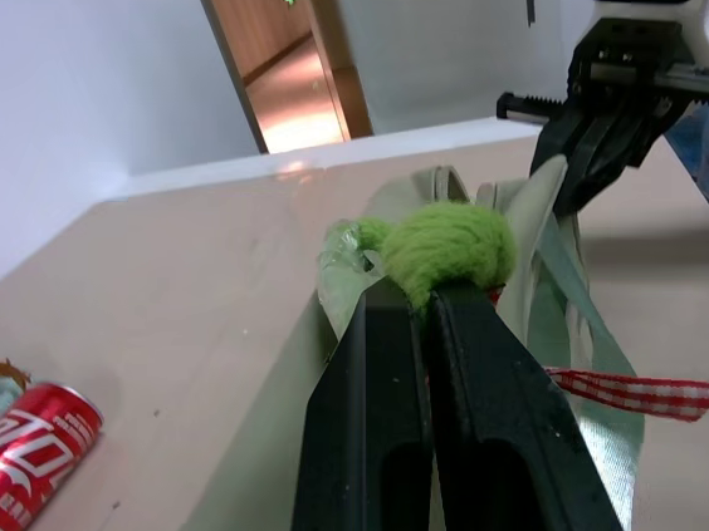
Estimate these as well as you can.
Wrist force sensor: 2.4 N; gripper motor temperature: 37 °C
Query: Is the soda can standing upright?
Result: No, it's on its side.
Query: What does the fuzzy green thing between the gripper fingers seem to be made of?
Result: Yarn or wool
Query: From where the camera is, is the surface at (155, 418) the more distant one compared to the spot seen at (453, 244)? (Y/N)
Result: Y
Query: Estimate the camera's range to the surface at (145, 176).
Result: 83.0 cm
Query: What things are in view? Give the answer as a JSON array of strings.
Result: ["red soda can", "fuzzy green yarn-like object", "pale bag", "red and white checked ribbon", "black gripper fingers", "second black gripper", "table"]
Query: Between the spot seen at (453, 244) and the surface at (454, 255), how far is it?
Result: 0.2 cm
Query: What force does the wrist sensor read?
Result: 2.4 N
